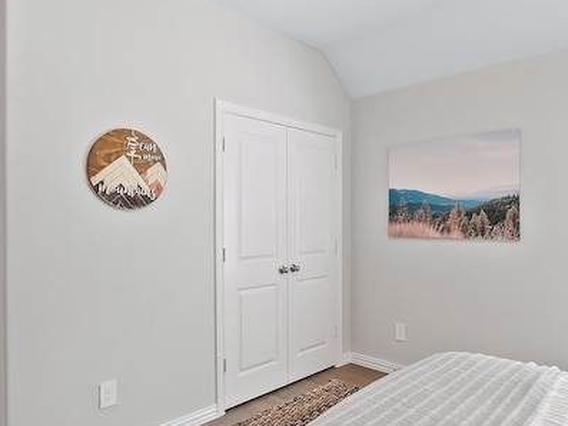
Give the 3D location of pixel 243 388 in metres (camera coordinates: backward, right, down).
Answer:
(-2.98, -0.28, 1.22)

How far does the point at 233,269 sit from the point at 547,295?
2.06 meters

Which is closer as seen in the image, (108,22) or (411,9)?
(108,22)

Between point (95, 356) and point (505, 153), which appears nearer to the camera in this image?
point (95, 356)

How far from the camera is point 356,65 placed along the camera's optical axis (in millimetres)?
3521

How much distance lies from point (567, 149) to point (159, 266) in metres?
2.60

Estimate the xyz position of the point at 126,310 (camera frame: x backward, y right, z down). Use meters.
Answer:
(-2.37, -0.86, 0.54)

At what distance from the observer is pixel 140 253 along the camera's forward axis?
2.44m

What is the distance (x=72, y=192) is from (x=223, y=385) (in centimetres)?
156

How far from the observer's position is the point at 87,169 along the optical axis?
2240 millimetres

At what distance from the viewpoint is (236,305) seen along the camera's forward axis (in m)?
2.95

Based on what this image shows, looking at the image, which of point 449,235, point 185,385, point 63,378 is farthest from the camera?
point 449,235

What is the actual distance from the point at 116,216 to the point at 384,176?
2164 mm

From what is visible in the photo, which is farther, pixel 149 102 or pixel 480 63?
pixel 480 63

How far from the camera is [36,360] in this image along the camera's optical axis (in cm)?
207

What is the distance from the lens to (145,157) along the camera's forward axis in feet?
8.08

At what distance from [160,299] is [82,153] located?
0.92 metres

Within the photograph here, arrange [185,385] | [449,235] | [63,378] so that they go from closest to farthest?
[63,378] → [185,385] → [449,235]

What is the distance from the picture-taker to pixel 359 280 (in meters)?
3.76

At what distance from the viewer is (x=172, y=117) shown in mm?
2604

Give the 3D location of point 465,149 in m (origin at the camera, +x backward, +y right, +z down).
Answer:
(-3.09, 1.32, -0.46)

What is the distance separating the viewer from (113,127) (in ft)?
7.69

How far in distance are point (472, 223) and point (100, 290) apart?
97.0 inches
